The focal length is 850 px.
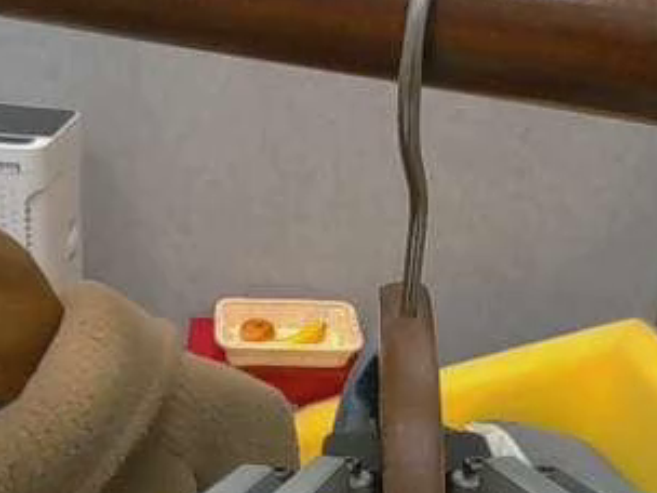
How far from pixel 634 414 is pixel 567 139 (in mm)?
593

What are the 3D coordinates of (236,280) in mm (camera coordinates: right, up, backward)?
(-198, -73, -1849)

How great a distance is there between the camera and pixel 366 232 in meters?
1.83

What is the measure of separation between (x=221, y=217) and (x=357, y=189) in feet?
0.96

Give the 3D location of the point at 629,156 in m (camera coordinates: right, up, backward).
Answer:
(0.654, 0.194, -1.812)

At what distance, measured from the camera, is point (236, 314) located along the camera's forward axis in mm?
1763

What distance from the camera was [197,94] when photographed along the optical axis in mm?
1702

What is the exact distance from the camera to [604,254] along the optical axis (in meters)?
1.89

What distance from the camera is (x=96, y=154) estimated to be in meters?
1.73

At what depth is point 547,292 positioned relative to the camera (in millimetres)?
1913

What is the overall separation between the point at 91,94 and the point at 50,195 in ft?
1.22

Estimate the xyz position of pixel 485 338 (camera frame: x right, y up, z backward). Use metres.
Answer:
(0.363, -0.213, -1.943)

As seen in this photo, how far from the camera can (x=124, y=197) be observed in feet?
5.80

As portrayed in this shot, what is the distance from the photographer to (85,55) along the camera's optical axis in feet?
5.44

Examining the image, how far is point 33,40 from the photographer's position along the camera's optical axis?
1643mm
